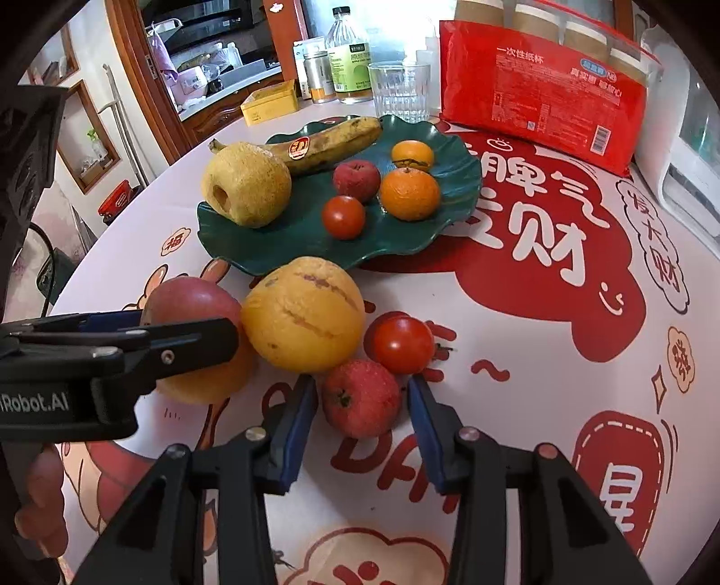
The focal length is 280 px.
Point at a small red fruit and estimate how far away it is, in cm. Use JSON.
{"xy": [360, 398], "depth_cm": 10.0}
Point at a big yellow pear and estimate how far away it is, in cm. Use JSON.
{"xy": [245, 182], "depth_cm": 15.4}
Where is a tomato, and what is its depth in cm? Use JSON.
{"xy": [403, 344], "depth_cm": 11.5}
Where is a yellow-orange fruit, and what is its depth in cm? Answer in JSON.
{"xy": [304, 315], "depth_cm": 9.9}
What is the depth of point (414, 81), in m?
0.247
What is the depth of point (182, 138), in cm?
82.3
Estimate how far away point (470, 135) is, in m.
0.271
